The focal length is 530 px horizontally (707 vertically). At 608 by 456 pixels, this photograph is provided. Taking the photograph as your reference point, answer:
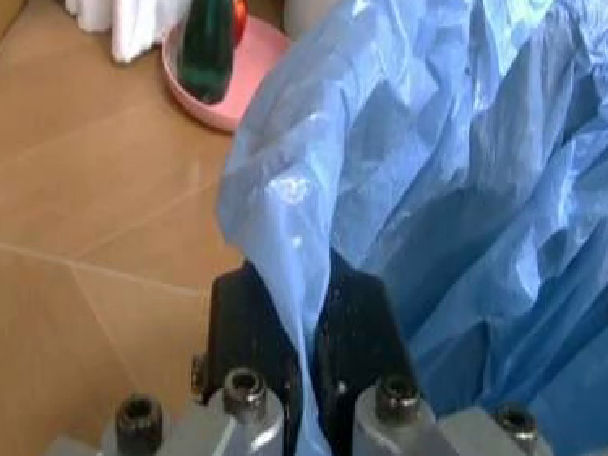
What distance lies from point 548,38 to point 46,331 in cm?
46.2

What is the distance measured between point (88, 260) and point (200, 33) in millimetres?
273

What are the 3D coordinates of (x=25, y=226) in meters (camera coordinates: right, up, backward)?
(-0.304, 0.002, -0.539)

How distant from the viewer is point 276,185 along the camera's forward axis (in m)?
0.107

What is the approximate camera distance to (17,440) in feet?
1.371

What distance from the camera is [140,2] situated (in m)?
0.702

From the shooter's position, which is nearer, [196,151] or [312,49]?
[312,49]

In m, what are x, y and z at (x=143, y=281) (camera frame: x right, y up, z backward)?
(-0.172, -0.043, -0.543)

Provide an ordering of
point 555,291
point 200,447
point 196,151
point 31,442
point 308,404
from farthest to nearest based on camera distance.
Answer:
point 196,151 → point 31,442 → point 555,291 → point 308,404 → point 200,447

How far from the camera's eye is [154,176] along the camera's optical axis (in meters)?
0.631

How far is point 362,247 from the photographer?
0.594 ft

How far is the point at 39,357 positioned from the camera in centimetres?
46.3

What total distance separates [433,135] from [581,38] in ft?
0.181

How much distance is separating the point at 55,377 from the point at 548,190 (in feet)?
1.400

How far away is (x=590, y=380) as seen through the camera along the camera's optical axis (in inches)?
9.15

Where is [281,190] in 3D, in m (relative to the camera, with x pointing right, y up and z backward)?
(-0.005, 0.006, -0.107)

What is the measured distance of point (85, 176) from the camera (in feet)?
1.973

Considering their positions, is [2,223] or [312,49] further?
[2,223]

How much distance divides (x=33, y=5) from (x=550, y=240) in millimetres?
784

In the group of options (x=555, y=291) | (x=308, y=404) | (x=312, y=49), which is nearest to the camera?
(x=308, y=404)

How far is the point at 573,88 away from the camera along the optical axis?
185 mm

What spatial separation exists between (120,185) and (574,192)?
1.695ft

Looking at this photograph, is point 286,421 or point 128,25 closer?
point 286,421
